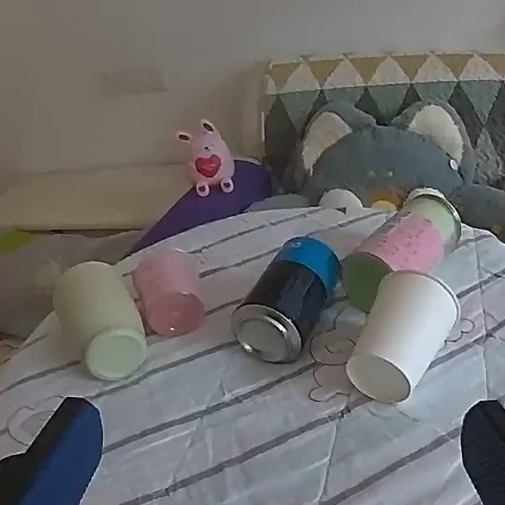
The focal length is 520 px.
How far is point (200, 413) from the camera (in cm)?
39.6
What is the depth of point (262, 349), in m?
0.429
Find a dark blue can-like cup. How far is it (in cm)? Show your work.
Location: (284, 304)
Edge pixels: (259, 279), (319, 321)
Span in the image = √((319 - 259)² + (321 - 279)²) = 73 px
Physical span ≈ 6.2 cm
Depth = focal length · physical span / span in the image = 520 · 6.2 / 73 = 44.2 cm
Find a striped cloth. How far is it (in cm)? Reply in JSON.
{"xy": [255, 499], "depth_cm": 31.8}
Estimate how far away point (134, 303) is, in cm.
47.5
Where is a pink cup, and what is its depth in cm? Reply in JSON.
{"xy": [168, 295], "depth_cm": 46.4}
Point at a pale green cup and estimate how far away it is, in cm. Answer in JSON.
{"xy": [101, 324], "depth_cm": 42.2}
